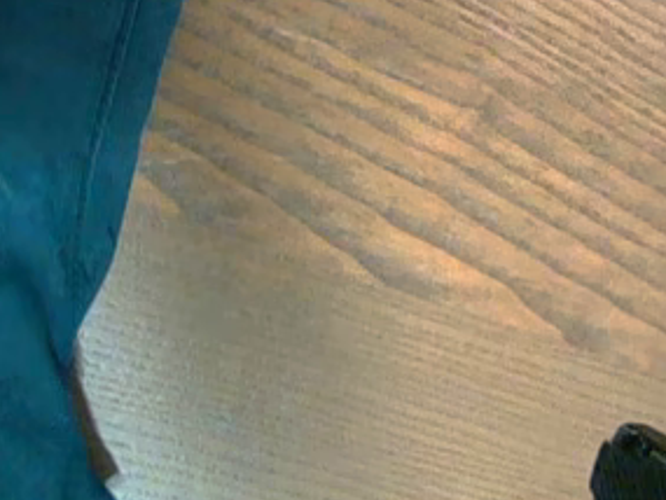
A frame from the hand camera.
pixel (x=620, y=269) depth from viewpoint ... 31.8 centimetres
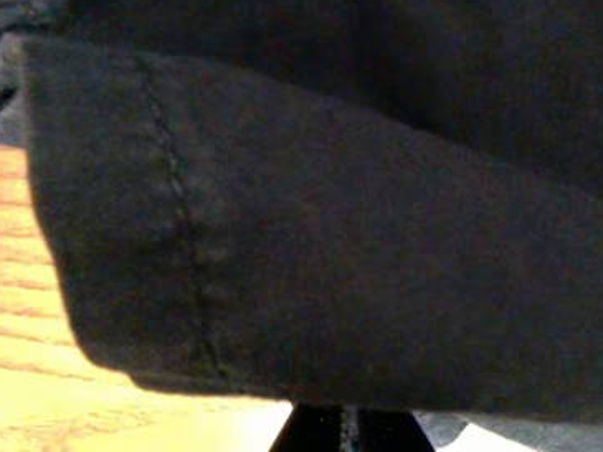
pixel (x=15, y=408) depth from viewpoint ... 13.8 centimetres
